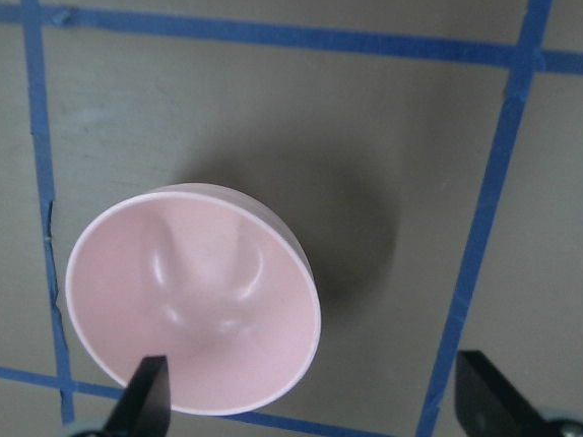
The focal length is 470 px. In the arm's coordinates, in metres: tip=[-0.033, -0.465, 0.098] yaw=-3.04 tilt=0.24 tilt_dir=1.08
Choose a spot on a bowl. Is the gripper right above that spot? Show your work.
Bowl: pixel (191, 305)
Going straight down, the gripper lands at: (316, 300)
Error right in the image ≈ -0.075 m
Error up in the image ≈ -0.039 m
Image right, in the arm's axes = (cos(yaw), sin(yaw)) = (cos(-3.04), sin(-3.04)) = (-0.995, -0.101)
Image up, in the arm's axes = (-sin(yaw), cos(yaw)) = (0.101, -0.995)
Move = error right · image right + error up · image up = -0.075 · (-0.995, -0.101) + (-0.039) · (0.101, -0.995) = (0.071, 0.046) m
Goal = tip + move = (-0.033, -0.465) + (0.071, 0.046) = (0.038, -0.419) m
Distance to move = √(0.071² + 0.046²) = 0.085 m
Lined up (within 0.02 m)? 0.085 ≥ 0.02, so no
